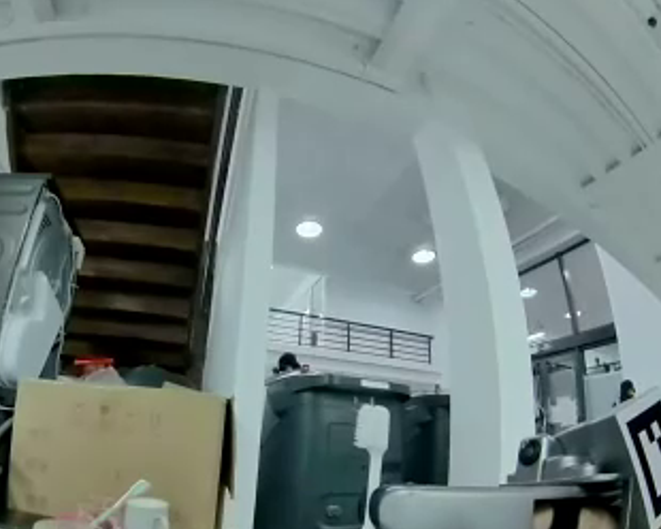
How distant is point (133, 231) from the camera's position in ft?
6.11

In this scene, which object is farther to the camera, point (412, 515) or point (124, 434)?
point (124, 434)

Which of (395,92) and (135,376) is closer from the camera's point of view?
(135,376)

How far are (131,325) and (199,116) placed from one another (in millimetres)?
1599

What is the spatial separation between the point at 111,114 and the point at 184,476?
185.4 cm

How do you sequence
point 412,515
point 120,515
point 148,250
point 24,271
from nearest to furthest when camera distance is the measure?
point 412,515
point 120,515
point 24,271
point 148,250

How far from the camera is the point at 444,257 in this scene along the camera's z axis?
4.931ft

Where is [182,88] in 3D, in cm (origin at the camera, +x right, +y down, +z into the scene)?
(-73.2, -101.6, 166.1)

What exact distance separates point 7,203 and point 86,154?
818 mm

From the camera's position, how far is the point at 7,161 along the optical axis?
145.8 cm

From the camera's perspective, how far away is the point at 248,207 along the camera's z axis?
4.026 feet

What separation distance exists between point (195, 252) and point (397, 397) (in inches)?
59.02

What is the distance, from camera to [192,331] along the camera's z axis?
2.20 m

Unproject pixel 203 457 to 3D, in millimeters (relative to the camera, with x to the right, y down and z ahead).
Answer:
(-273, 430, 595)

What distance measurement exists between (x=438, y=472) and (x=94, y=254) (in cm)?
244.8

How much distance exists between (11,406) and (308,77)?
185.2 cm

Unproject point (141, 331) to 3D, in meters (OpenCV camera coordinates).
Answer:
(-1.440, 0.459, 2.170)

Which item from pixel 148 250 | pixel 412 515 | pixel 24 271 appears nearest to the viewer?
pixel 412 515

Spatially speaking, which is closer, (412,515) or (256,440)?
(412,515)

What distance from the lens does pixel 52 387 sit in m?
0.51

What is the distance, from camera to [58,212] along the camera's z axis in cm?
108.5

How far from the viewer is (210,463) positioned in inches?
23.44

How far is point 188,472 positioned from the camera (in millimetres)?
565
